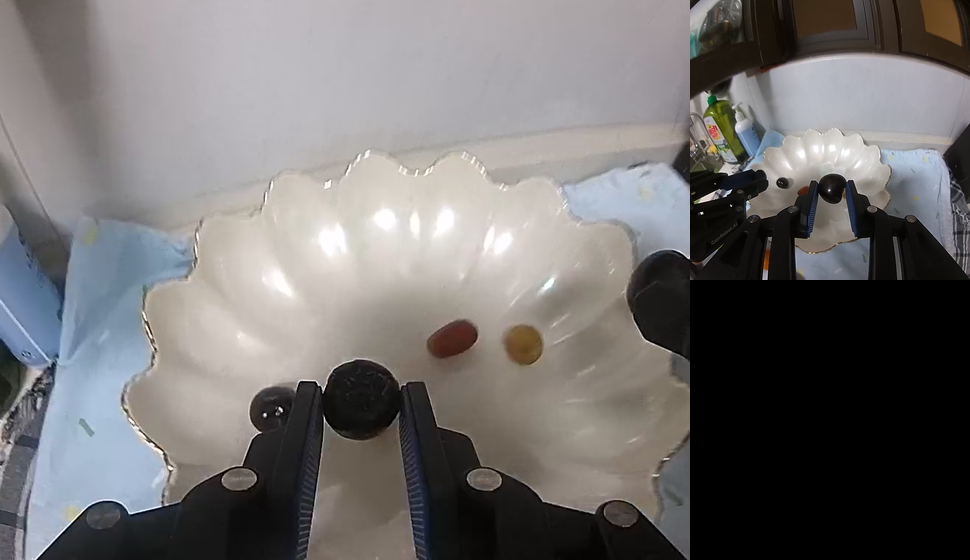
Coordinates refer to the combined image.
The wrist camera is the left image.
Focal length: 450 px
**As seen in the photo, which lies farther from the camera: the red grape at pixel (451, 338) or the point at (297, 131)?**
the point at (297, 131)

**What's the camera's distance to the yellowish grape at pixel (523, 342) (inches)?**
9.6 inches

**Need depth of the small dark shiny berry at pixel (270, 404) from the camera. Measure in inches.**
8.9 inches

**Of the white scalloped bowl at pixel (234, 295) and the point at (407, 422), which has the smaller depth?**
the point at (407, 422)

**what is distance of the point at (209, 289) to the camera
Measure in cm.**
26.1 centimetres

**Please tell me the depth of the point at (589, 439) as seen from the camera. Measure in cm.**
19.9 centimetres

